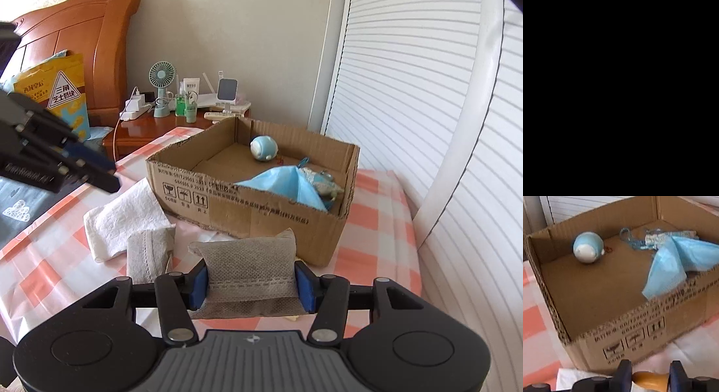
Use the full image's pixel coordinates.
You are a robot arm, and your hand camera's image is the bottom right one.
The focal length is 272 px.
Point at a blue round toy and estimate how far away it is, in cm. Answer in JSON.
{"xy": [588, 248], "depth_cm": 37.8}
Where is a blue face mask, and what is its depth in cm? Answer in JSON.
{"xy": [676, 262], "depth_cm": 31.9}
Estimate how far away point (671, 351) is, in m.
0.297
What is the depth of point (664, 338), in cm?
28.8
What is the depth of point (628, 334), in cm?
25.0
